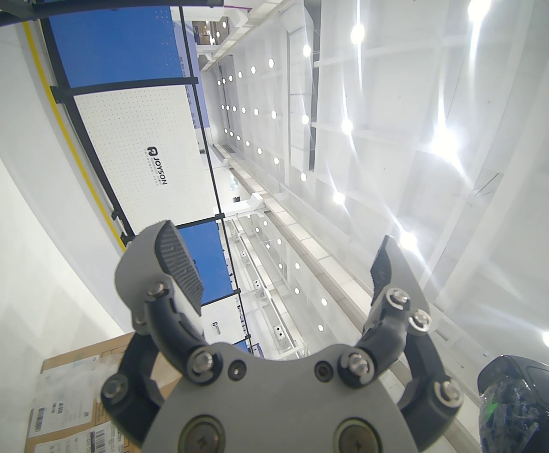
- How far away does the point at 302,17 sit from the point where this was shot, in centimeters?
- The depth is 421.4 centimeters.
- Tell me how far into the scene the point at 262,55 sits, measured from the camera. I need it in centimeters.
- That's 582.0 centimeters.
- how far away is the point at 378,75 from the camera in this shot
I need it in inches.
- Around 139.8 inches.
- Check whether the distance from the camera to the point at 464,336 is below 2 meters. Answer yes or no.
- No
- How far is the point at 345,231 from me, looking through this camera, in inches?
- I'd estimate 221.4 inches.
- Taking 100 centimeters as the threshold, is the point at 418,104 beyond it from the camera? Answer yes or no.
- Yes
